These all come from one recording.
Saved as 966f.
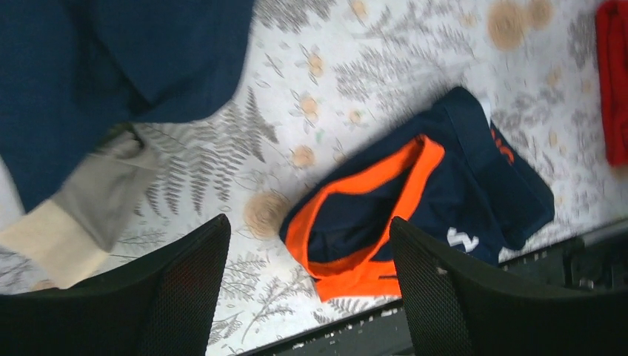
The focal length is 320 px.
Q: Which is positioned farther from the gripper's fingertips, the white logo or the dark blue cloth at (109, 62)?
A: white logo
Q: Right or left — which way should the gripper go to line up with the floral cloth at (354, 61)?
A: right
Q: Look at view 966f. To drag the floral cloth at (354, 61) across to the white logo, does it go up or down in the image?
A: down
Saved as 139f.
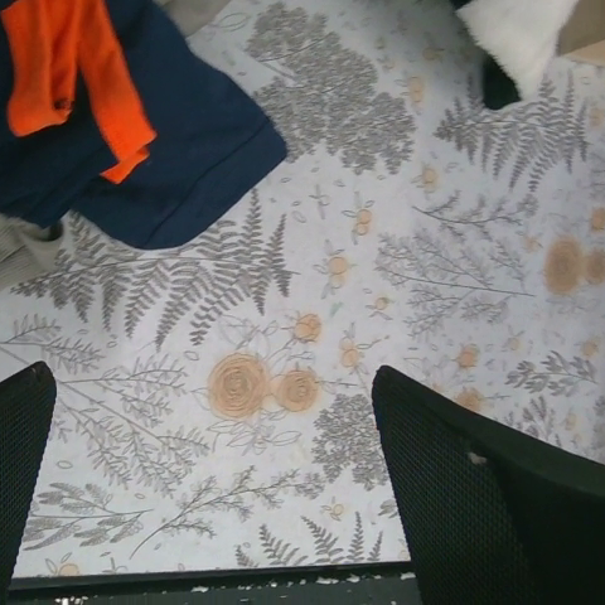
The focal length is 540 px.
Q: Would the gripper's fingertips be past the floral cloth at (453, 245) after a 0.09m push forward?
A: Nope.
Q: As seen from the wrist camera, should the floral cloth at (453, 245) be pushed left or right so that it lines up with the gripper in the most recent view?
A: left
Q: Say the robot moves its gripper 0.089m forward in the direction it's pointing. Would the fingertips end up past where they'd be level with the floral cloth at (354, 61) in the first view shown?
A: Nope.
